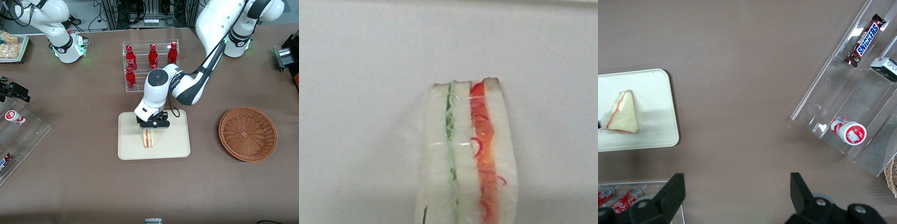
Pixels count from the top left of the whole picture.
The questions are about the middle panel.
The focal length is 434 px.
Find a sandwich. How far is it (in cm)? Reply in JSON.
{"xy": [463, 197], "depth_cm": 22.8}
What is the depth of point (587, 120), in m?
0.307
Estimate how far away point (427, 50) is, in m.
0.294
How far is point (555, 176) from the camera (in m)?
0.305
